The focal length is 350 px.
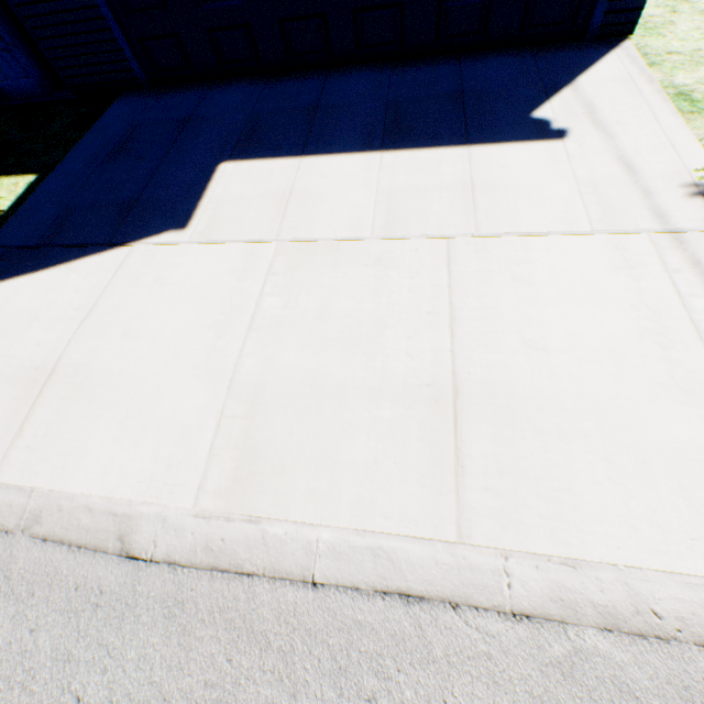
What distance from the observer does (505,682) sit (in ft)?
7.09

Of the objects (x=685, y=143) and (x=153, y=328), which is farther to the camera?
(x=685, y=143)

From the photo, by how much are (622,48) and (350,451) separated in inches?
319

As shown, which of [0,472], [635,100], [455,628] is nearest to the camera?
[455,628]

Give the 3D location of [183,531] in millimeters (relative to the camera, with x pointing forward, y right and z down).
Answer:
(2848, -1366, 1455)

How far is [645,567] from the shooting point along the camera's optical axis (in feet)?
7.72

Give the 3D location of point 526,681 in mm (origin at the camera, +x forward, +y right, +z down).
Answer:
(2150, 1065, 2013)

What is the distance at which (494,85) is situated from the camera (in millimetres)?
5887

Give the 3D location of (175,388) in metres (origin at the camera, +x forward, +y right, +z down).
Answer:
(3.52, -1.76, 0.37)

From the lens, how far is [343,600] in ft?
8.16

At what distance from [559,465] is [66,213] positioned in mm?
7403

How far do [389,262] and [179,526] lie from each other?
131 inches

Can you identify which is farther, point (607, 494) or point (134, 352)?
point (134, 352)

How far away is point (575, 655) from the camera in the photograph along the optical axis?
2.18m

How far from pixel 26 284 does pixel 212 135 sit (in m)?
3.81

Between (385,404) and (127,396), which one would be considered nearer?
(385,404)

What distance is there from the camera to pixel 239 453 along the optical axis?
3098 mm

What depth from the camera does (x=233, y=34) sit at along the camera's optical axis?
6.80m

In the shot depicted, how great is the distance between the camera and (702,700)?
6.61 feet

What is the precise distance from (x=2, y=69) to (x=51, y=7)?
2285mm

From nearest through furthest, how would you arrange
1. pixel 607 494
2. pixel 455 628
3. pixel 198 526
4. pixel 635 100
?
pixel 455 628, pixel 607 494, pixel 198 526, pixel 635 100

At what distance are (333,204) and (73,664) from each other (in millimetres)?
5136

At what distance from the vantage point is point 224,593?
102 inches
